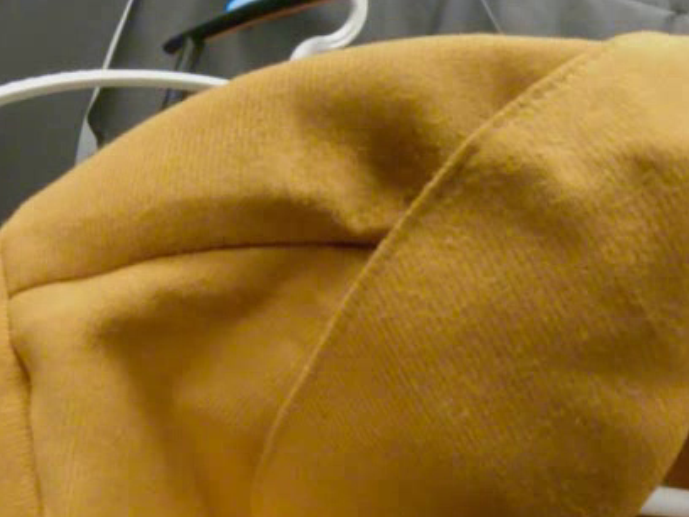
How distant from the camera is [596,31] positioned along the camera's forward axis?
533 mm

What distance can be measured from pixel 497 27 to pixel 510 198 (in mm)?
619

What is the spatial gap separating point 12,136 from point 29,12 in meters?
0.23

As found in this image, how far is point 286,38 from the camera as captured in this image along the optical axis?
2.324 feet

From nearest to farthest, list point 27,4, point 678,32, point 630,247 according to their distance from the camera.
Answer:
point 630,247, point 678,32, point 27,4

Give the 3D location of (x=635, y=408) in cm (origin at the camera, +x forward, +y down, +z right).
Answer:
(6.5, 2.3, 4.1)

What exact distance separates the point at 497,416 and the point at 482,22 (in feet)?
2.12

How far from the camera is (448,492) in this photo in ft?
0.23

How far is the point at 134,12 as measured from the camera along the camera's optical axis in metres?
0.81

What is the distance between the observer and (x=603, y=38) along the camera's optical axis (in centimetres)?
53.0

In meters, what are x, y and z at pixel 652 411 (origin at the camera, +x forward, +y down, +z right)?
(0.065, 0.024, 0.044)

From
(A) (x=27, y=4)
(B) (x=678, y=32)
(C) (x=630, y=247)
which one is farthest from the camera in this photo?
(A) (x=27, y=4)

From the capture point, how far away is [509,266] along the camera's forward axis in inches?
2.74

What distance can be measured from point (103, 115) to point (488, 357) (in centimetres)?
91.6

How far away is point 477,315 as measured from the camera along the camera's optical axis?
0.231 ft

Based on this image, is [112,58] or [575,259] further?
[112,58]

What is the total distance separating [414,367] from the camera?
0.239 ft

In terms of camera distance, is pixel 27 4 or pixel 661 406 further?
pixel 27 4

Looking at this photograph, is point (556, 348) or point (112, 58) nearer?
point (556, 348)

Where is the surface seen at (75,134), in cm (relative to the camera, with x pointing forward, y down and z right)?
(77.4, -23.4, -43.6)

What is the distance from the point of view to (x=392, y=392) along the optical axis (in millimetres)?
75
